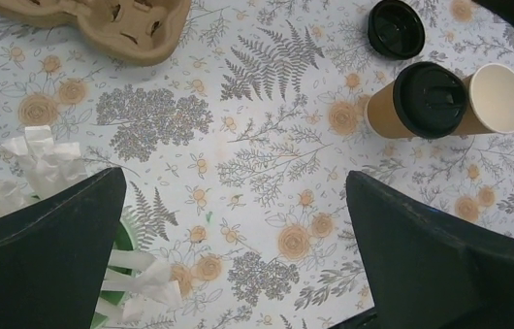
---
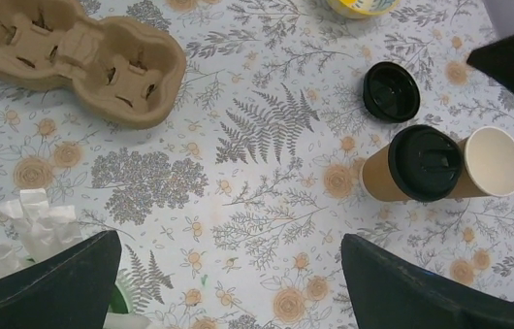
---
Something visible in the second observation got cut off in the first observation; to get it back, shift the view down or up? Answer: up
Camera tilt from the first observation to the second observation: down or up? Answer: up
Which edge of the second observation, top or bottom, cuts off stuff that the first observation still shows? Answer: bottom
